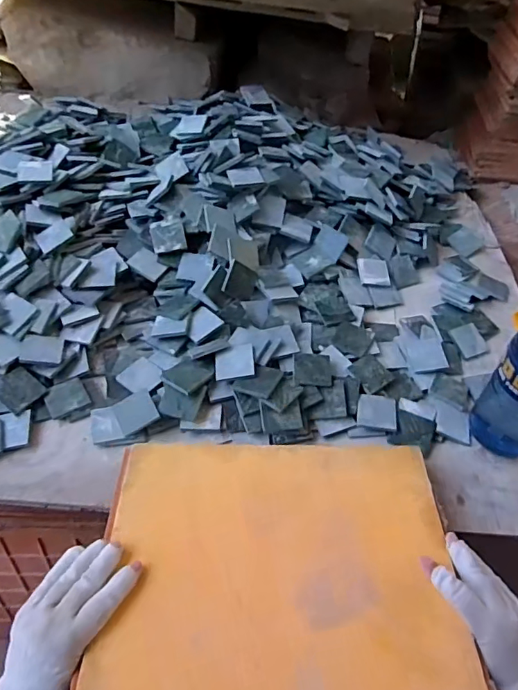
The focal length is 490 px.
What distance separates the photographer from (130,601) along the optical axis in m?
0.425

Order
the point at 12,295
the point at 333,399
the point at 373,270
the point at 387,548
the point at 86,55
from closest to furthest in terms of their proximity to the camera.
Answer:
1. the point at 387,548
2. the point at 333,399
3. the point at 12,295
4. the point at 373,270
5. the point at 86,55

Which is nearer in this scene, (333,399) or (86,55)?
(333,399)

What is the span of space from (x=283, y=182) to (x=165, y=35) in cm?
57.3

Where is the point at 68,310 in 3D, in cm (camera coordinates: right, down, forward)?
(-26.5, -4.6, 70.6)

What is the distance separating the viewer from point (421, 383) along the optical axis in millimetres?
668

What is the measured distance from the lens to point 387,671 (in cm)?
38.3

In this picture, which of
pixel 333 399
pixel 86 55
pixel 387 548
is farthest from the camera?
pixel 86 55

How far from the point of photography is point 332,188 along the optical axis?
0.865 meters

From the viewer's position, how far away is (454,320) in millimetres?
769

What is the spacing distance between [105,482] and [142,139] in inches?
26.94

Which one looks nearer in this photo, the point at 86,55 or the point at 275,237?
the point at 275,237

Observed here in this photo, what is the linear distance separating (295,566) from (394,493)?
129 millimetres

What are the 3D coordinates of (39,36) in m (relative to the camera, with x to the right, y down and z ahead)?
(-0.488, -0.682, 1.182)

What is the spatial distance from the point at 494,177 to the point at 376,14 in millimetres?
415

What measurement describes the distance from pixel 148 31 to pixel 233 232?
2.144 ft

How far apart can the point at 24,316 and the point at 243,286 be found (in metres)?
0.302

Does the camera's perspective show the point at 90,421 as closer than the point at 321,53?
Yes

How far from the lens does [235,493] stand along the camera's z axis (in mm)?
513

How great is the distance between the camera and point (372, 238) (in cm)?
84.8

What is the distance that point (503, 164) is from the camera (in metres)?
1.110

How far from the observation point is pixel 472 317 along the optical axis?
769 mm

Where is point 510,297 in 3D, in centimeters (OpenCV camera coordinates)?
(42.8, -8.0, 83.7)
